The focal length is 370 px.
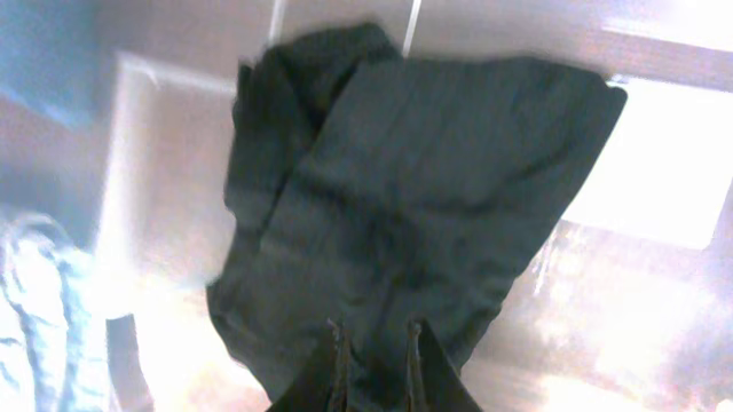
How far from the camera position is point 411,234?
0.193 m

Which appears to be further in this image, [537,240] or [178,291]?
[178,291]

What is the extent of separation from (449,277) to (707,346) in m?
0.141

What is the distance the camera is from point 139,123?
0.230 metres

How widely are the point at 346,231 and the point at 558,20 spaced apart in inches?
6.02

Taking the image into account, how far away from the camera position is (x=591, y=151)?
0.175 m

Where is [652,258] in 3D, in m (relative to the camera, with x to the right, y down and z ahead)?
(0.152, 0.028, 0.193)

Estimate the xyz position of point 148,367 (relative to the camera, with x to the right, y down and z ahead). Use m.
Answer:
(-0.144, 0.110, 0.247)

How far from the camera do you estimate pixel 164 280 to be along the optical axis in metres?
0.239

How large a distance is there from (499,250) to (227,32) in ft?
0.641

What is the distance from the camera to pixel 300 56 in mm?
186

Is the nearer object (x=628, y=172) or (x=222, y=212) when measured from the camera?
(x=628, y=172)

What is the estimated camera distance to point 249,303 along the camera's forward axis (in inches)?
8.31

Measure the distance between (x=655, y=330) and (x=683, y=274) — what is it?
0.033 m

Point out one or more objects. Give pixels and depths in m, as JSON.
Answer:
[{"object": "black garment", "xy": [414, 182], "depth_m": 0.187}]

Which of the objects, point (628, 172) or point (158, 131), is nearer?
point (628, 172)

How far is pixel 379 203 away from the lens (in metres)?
0.192

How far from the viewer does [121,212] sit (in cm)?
23.8
